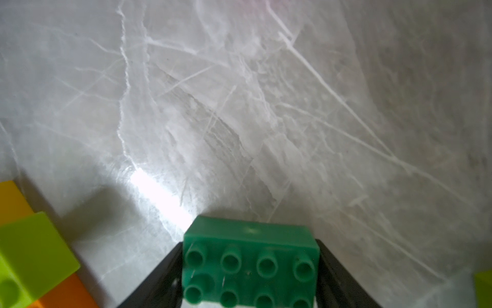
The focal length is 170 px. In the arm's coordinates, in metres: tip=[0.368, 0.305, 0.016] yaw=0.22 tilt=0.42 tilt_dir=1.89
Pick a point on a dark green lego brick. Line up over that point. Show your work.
Dark green lego brick: at (249, 262)
Where the gripper would land: (245, 252)
Offset right in the picture: about 0.003 m
Offset up in the picture: about 0.004 m
Picture right, in the arm's axes = (cos(yaw), sin(yaw)) = (cos(0.22), sin(0.22)) = (0.976, 0.218)
Picture up, in the arm's axes = (-sin(yaw), cos(yaw)) = (-0.218, 0.976)
Move = offset right * picture right + offset up * picture up = 0.003 * (0.976, 0.218) + 0.004 * (-0.218, 0.976) = (0.002, 0.005) m
Goal = tip + move = (0.368, 0.305) + (0.002, 0.005) = (0.370, 0.310) m
Length of the move = sqrt(0.002^2 + 0.005^2) = 0.005 m
Lined up before the move (within 0.02 m)? 0.005 < 0.02, so yes
